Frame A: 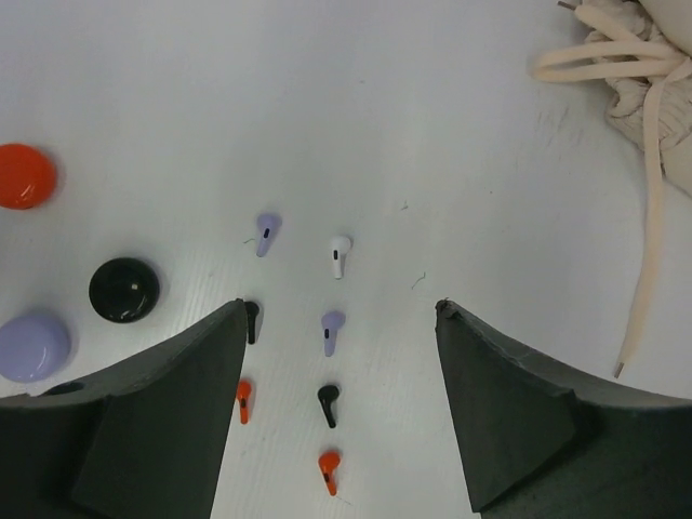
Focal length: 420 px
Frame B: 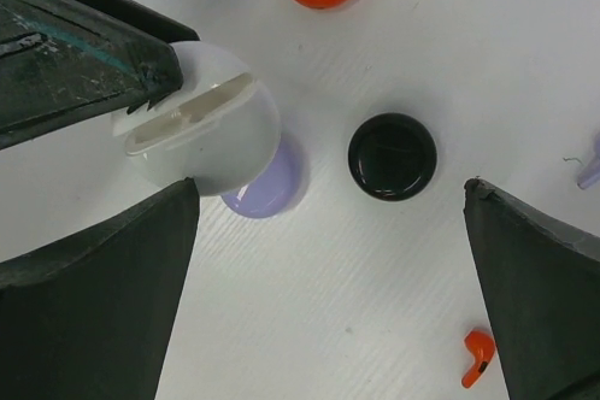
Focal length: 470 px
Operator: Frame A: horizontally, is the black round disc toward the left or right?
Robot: Left
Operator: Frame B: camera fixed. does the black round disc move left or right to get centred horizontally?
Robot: Left
